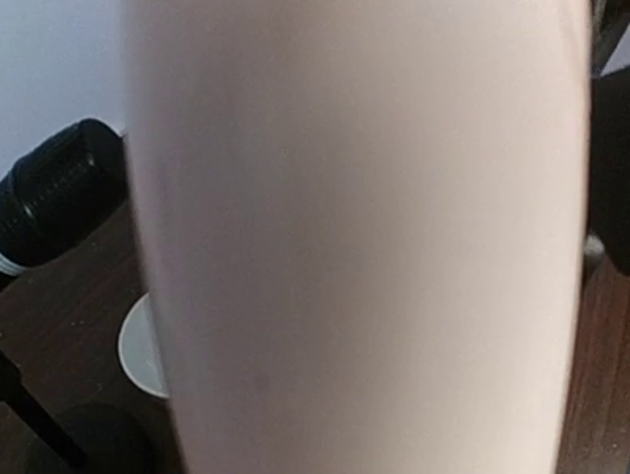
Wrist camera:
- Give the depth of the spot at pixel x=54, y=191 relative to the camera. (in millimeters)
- 190 mm or so.
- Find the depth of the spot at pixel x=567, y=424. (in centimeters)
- 35.9 cm or so.
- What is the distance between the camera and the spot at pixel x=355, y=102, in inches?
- Roughly 1.5 in.
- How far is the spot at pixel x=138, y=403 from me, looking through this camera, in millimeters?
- It's roughly 409 mm from the lens.
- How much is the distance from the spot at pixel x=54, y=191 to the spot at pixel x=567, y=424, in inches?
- They're about 14.7 in apart.
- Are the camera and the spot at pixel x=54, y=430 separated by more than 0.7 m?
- no
